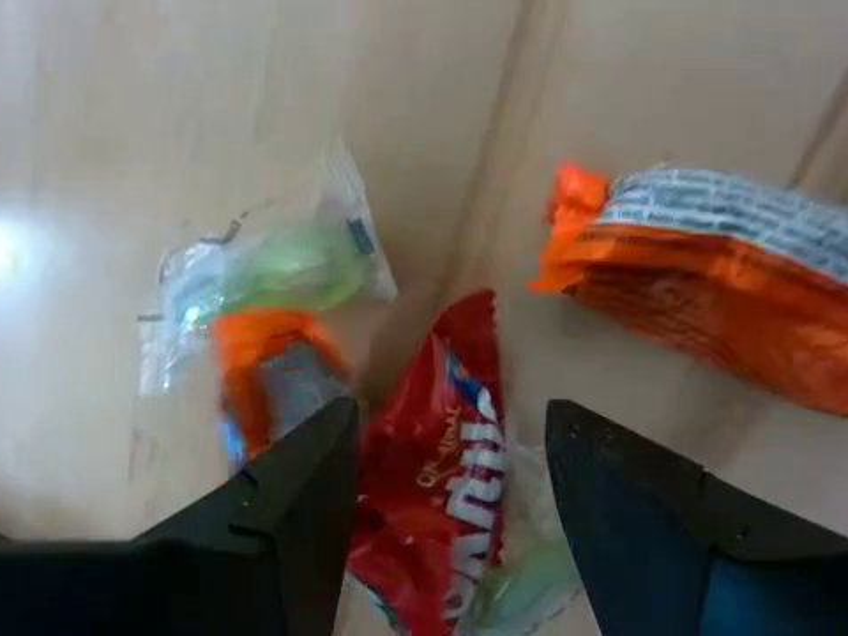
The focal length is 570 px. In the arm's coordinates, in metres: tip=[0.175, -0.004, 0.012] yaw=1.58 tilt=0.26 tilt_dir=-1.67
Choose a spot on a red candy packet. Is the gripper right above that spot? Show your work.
Red candy packet: at (430, 479)
Spot straight below the gripper: (462, 403)
Offset right in the picture ~ -0.005 m
Offset up in the picture ~ -0.015 m
Picture right, in the arm's axes = (cos(yaw), sin(yaw)) = (cos(1.58), sin(1.58)) = (-0.009, 1.000)
Picture up, in the arm's axes = (-sin(yaw), cos(yaw)) = (-1.000, -0.009)
Move = offset right * picture right + offset up * picture up = -0.005 * (-0.009, 1.000) + (-0.015) * (-1.000, -0.009) = (0.015, -0.005) m
Target = tip + move = (0.175, -0.004) + (0.015, -0.005) = (0.190, -0.009) m
Length of the move = sqrt(0.015**2 + (-0.005)**2) = 0.016 m
Lined up (within 0.02 m)? 0.016 < 0.02, so yes
